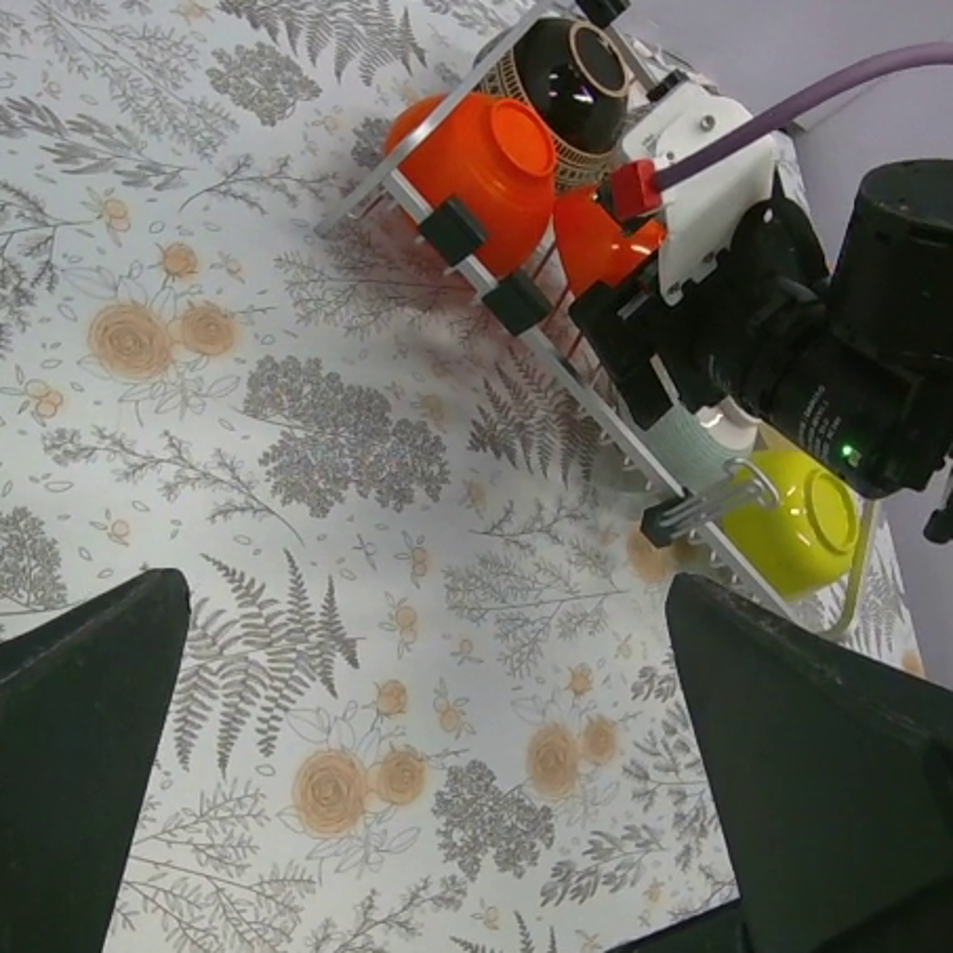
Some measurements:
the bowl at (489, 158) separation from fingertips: 0.351 m
